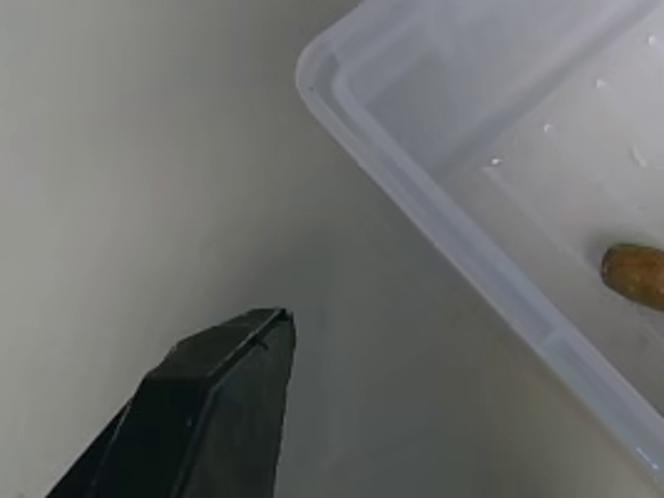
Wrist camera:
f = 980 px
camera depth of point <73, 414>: 17.2 centimeters
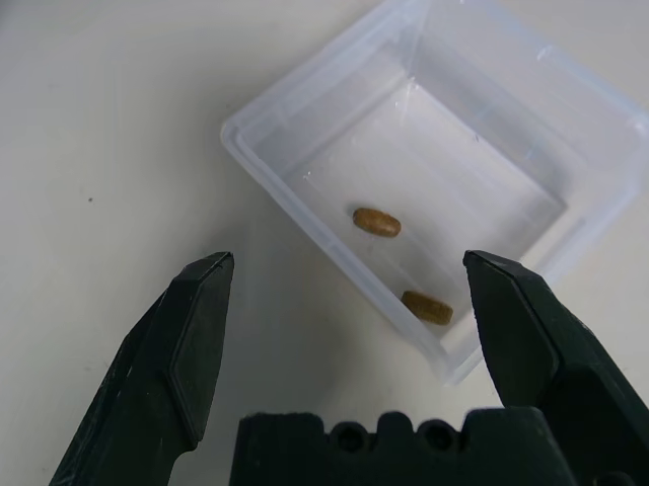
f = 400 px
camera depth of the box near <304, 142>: 17.4 centimeters
